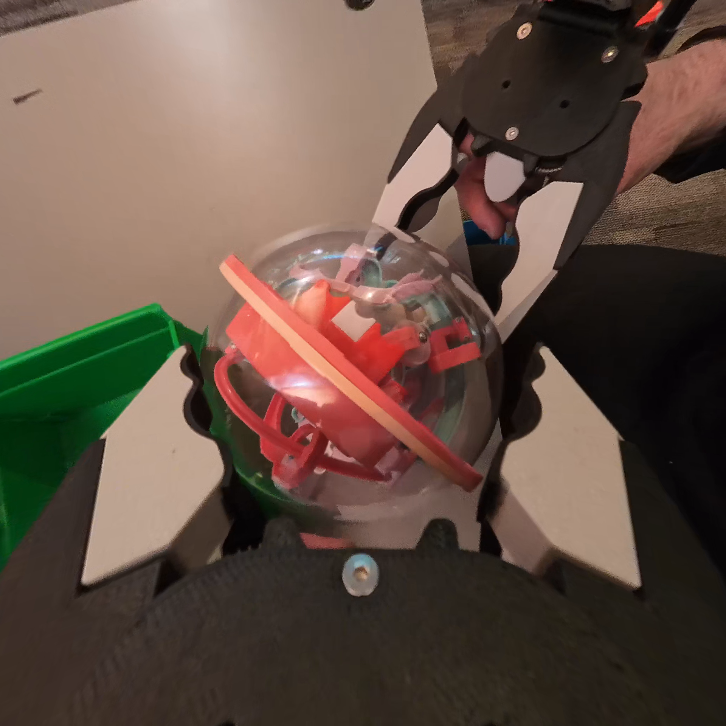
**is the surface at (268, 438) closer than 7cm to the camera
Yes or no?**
No.

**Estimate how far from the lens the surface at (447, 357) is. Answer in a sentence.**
From the viewpoint of this photo, the surface at (447, 357) is 12.5cm away.

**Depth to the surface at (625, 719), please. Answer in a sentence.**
The distance between the lens and the surface at (625, 719) is 3.6cm.

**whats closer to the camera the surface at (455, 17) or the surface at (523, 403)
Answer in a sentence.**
Between the surface at (523, 403) and the surface at (455, 17), the nearer to the camera turns out to be the surface at (523, 403).

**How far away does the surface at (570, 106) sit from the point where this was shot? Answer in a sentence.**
The depth of the surface at (570, 106) is 14.1cm.

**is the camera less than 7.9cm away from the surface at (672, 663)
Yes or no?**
Yes.

